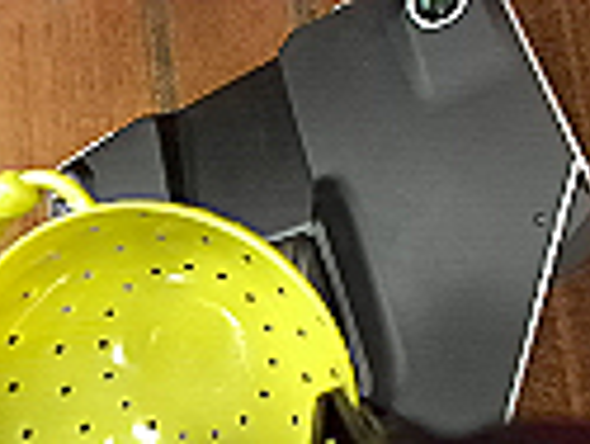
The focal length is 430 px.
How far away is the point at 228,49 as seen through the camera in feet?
2.718

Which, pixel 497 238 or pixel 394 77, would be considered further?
pixel 394 77

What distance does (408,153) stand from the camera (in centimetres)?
42.6

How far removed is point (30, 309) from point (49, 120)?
103.9 centimetres

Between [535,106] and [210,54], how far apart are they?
2.111 ft

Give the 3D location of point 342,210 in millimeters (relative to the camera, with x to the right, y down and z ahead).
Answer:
(48, -12, 442)

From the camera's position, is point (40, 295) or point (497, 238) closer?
point (40, 295)

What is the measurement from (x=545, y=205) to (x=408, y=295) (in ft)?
0.459

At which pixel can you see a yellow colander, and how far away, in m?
(148, 333), 0.155 m

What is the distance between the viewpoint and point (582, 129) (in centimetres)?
60.3

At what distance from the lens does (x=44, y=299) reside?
14.3cm

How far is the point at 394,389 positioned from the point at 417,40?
33.9cm

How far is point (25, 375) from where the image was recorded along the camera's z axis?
143 millimetres

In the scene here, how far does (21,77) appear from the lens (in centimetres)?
104.4

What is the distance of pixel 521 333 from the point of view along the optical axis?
0.366m

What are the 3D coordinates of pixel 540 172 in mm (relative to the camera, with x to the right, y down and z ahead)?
(211, -43, 373)

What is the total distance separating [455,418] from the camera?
0.378 metres

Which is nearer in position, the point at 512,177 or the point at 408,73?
the point at 512,177
